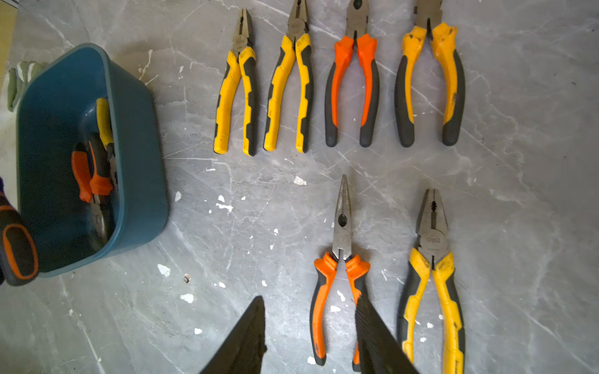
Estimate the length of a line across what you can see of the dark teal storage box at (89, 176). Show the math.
Physical span ≈ 24.9 cm
Edges: (69, 51), (103, 258)
Span in the image = sqrt((103 - 69)^2 + (258 - 51)^2) = 210 px
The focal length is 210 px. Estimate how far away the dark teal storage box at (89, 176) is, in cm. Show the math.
Distance from the camera = focal length * physical span / span in the image = 210 * 24.9 / 210 = 24.9 cm
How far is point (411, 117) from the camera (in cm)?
19.8
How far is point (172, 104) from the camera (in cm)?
29.4
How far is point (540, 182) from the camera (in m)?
0.182
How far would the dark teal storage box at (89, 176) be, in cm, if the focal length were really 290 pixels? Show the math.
Distance from the camera = focal length * physical span / span in the image = 290 * 24.9 / 210 = 34.4 cm
